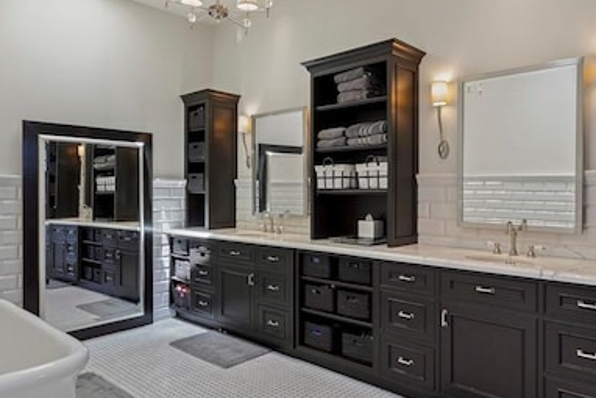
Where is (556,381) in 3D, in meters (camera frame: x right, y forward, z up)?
(1.38, 2.62, -0.97)

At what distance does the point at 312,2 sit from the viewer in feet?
15.1

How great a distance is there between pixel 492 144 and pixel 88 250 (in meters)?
3.68

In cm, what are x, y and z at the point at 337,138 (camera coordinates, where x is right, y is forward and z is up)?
(33, 402, 52)

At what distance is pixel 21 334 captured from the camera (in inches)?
121

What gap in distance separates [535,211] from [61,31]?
4265mm

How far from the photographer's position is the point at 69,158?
4352mm

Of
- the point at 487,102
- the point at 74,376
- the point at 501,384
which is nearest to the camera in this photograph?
the point at 74,376

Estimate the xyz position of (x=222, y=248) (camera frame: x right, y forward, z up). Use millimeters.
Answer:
(-721, 4498, -468)

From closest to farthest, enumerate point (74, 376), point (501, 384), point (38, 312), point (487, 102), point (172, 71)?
point (74, 376), point (501, 384), point (487, 102), point (38, 312), point (172, 71)

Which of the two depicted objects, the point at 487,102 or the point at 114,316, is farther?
the point at 114,316

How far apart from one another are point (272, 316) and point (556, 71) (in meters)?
2.81

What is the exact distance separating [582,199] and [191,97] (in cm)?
381

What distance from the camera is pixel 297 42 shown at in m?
4.73

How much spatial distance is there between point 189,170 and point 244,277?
1.66 meters

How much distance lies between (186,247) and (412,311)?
2.62 meters

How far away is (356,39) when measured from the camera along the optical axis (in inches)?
167

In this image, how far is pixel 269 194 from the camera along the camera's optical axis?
16.1ft

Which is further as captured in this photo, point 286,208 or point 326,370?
point 286,208

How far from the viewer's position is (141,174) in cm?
496

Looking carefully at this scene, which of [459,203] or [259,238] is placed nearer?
[459,203]

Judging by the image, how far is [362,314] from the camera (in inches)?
138

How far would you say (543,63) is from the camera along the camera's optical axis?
3.20 meters
